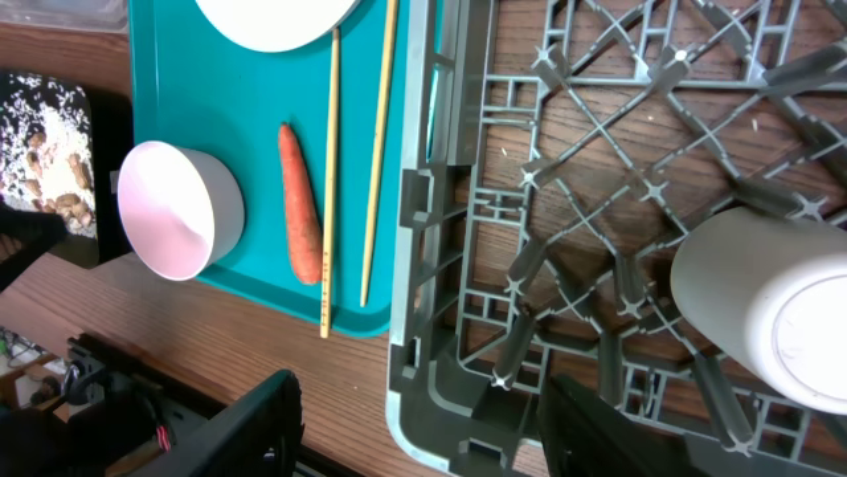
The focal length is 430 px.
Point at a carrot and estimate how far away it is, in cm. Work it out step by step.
Location: (301, 216)
Edges: (295, 136), (309, 283)
Span in the image = sqrt((309 - 295)^2 + (283 - 136)^2) = 148 px
Physical span ≈ 11.8 cm
Distance = focal length * physical span / span in the image = 430 * 11.8 / 148 = 34.3 cm
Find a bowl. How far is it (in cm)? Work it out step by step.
Location: (180, 203)
Edges: (136, 146), (216, 259)
Span in the image = sqrt((216 - 136)^2 + (259 - 146)^2) = 138 px
Physical span ≈ 11.9 cm
Distance = focal length * physical span / span in the image = 430 * 11.9 / 138 = 37.1 cm
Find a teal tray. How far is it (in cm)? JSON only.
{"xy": [219, 92], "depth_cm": 37.3}
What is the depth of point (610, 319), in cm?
27.5
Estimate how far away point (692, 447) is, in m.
0.249
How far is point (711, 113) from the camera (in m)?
0.234
